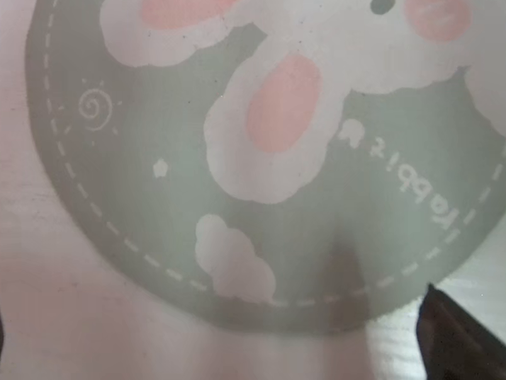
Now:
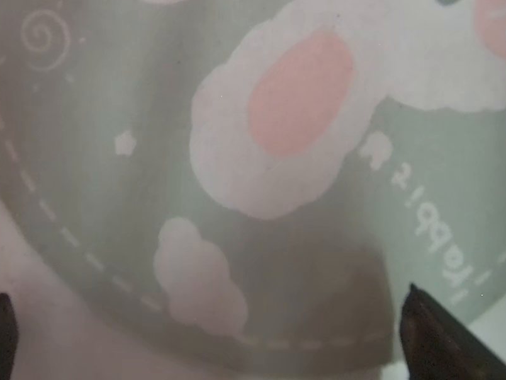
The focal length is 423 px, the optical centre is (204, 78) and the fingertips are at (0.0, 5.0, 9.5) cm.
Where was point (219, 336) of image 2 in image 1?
[256, 303]
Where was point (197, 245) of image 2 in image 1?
[226, 233]
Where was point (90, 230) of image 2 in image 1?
[144, 237]
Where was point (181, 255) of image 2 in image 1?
[215, 243]
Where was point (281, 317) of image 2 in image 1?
[302, 279]
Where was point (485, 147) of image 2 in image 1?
[442, 110]
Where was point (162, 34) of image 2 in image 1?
[174, 86]
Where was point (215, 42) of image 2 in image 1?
[213, 82]
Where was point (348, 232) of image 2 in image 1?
[344, 201]
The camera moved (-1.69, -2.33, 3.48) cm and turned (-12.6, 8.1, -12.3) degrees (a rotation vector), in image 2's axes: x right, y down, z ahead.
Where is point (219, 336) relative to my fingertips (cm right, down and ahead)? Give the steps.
In image 1: (256, 303)
Lens distortion: small
With the camera's turn undone = (256, 303) rotated by (12.6, -8.1, 12.3) degrees = (159, 194)
Shift in y = 194 - 336 = -142 px
Pixels from centre = 194 - 78 = 116 px
Depth = (focal length * move down - pixels from centre * move ahead) / shift = (423 * (-2.33) - 116 * 3.48) / (-142) = (-985.59 - 403.68) / (-142) = -1389.27 / (-142) = 9.8 cm
Right of the camera ≈ 0.3 cm
Down from the camera ≈ 5.6 cm
From the fingertips = (right, down, depth) - fingertips = (0.3, 5.6, 9.8) - (0.0, 5.0, 9.5) = (0.3, 0.6, 0.3) cm
Would the fingertips close on that exact spot? yes
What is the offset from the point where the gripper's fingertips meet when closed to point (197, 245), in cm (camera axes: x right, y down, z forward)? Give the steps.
In image 1: (226, 233)
Lens distortion: small
With the camera's turn undone = (226, 233) rotated by (12.6, -8.1, 12.3) degrees = (144, 130)
Shift in y = 130 - 245 = -115 px
Pixels from centre = 130 - 78 = 52 px
Depth = (focal length * move down - pixels from centre * move ahead) / shift = (423 * (-2.33) - 52 * 3.48) / (-115) = (-985.59 - 180.96) / (-115) = -1166.55 / (-115) = 10.1 cm
Right of the camera ≈ -0.2 cm
Down from the camera ≈ 3.8 cm
From the fingertips = (right, down, depth) - fingertips = (-0.2, 3.8, 10.1) - (0.0, 5.0, 9.5) = (-0.2, -1.2, 0.6) cm
Would the fingertips close on that exact spot? maybe
